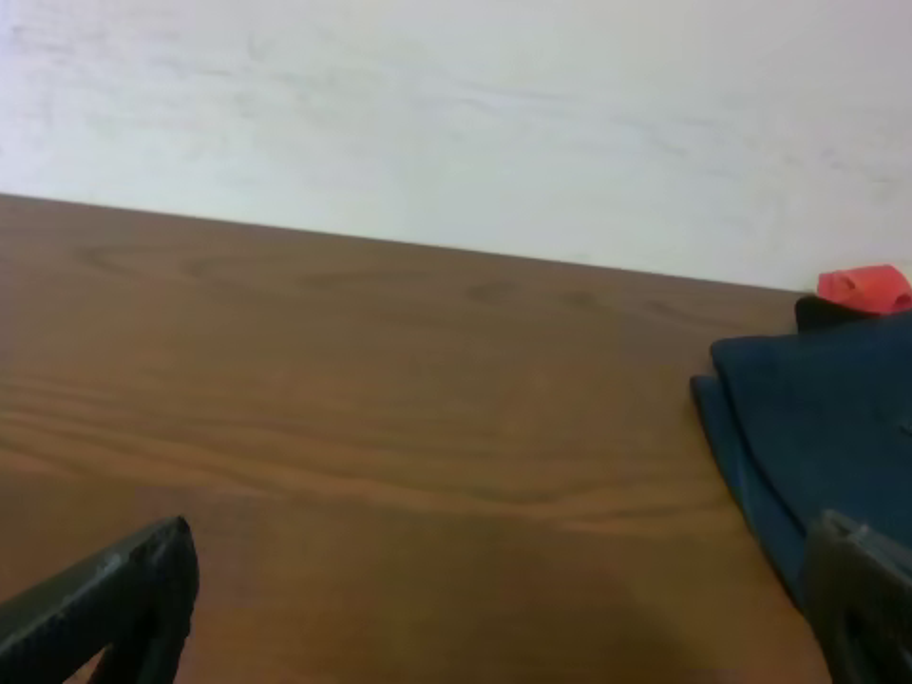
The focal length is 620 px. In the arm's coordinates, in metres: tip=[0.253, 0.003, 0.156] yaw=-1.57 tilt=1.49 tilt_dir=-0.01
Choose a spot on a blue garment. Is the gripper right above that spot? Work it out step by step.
Blue garment: pixel (909, 456)
Spot straight below the gripper: below the image
Error right in the image: about 0.248 m
Error up in the image: about 0.206 m
Image right, in the arm's axes = (cos(yaw), sin(yaw)) = (cos(-1.57), sin(-1.57)) = (0.001, -1.000)
Image up, in the arm's axes = (-sin(yaw), cos(yaw)) = (1.000, 0.001)
Move = error right * image right + error up * image up = 0.248 * (0.001, -1.000) + 0.206 * (1.000, 0.001) = (0.206, -0.248) m
New position = tip + move = (0.253, 0.003) + (0.206, -0.248) = (0.459, -0.245) m
Length of the move = sqrt(0.206^2 + (-0.248)^2) = 0.322 m
Lined up (within 0.02 m)? 0.322 >= 0.02, so no
